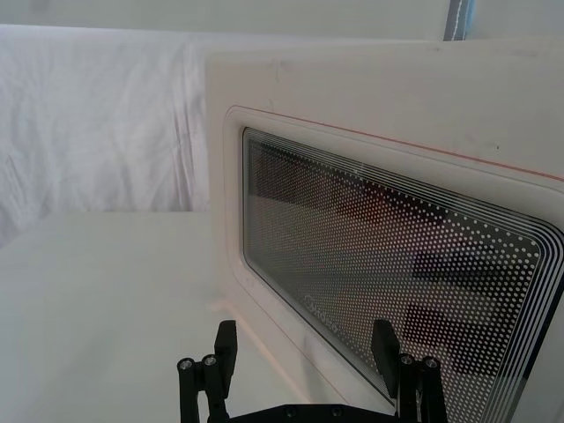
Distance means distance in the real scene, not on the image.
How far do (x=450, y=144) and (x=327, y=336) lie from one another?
15.9cm

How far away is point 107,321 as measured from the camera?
36.5 centimetres

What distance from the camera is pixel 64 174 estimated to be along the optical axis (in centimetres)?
65.9

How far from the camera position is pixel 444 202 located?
15.0 cm

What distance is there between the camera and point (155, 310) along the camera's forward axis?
1.249 ft

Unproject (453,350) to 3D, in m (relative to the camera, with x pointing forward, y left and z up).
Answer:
(0.163, -0.079, -0.065)

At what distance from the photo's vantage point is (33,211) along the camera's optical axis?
0.68 metres

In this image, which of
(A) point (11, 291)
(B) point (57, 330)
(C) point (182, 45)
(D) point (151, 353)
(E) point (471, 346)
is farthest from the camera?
(C) point (182, 45)

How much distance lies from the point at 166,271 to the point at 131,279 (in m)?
0.04

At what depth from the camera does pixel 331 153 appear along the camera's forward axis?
0.20 meters

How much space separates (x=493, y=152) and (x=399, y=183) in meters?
0.05

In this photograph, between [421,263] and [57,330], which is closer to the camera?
[421,263]

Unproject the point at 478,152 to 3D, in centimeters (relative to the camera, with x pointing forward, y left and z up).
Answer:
(12.8, -7.1, 2.2)

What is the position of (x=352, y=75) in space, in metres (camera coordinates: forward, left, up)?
(0.170, -0.033, 0.067)

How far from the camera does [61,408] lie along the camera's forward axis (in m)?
0.27

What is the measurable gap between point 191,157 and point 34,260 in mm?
308

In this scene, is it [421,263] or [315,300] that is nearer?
[421,263]

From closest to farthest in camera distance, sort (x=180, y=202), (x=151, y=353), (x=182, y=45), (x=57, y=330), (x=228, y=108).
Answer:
(x=228, y=108), (x=151, y=353), (x=57, y=330), (x=182, y=45), (x=180, y=202)

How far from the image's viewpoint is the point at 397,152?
15.8 centimetres

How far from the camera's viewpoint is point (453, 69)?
12.9 centimetres

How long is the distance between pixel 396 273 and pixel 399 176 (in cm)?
5.2

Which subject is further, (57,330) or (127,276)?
(127,276)

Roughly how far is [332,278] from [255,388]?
130mm
